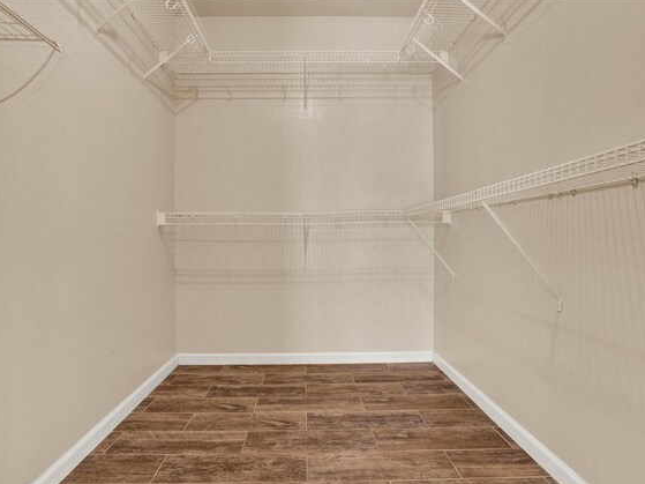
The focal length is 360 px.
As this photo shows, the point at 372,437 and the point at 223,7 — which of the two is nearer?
the point at 372,437

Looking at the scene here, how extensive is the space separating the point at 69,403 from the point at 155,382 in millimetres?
835

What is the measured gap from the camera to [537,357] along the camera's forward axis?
153cm

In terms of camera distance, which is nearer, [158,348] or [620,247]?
[620,247]

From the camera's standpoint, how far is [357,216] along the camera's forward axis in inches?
106

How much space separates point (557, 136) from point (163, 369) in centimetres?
249

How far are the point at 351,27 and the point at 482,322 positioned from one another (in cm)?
226

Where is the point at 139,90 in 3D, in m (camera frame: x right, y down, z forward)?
(-1.06, -0.87, 2.07)

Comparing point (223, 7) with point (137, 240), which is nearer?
point (137, 240)

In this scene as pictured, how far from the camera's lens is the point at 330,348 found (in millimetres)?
2687

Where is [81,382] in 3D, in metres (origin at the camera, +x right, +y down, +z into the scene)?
(-1.01, 0.59, 1.50)

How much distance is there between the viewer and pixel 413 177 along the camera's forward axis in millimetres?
2735

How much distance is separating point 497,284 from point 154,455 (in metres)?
1.76

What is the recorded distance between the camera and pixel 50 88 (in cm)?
133

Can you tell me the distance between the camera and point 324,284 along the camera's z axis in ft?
8.83

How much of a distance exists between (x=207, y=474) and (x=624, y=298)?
1590mm

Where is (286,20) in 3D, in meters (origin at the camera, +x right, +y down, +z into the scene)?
(-0.27, -1.64, 2.67)

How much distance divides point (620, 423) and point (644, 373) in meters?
0.20

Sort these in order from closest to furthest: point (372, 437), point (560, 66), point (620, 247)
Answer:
point (620, 247), point (560, 66), point (372, 437)

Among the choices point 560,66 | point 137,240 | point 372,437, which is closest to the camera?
point 560,66

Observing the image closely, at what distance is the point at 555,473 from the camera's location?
1.40 meters

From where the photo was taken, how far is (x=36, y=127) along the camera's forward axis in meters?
1.26

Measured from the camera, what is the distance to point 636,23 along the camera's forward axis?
1.08m
